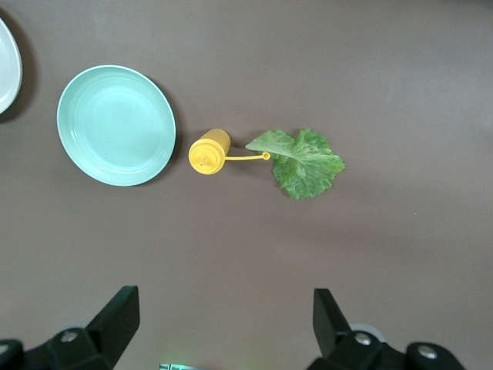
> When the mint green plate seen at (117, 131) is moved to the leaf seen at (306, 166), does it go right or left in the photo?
Right.
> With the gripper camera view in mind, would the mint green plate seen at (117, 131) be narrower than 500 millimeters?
Yes.
